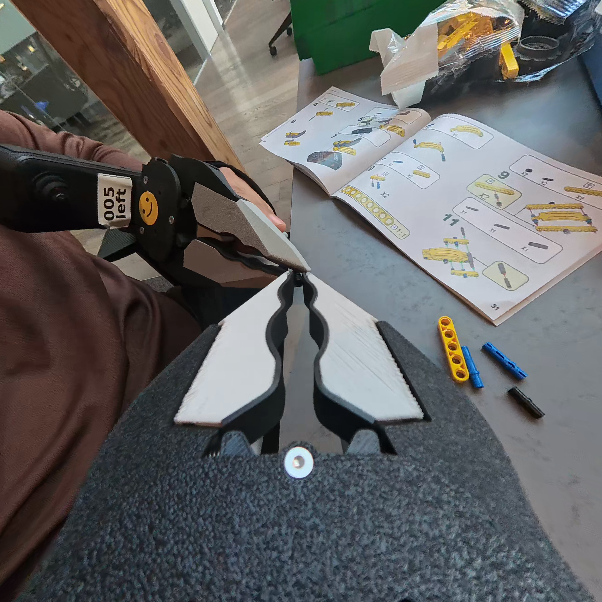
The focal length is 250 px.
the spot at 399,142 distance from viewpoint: 25.6 centimetres
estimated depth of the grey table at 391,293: 18.9 centimetres
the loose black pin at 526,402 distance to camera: 13.0 centimetres
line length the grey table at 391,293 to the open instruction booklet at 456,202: 9.1 centimetres
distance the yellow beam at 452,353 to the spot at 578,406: 5.8 centimetres
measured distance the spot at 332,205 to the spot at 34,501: 33.6 centimetres
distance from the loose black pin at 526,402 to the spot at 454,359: 3.7 centimetres
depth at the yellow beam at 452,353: 15.0 centimetres
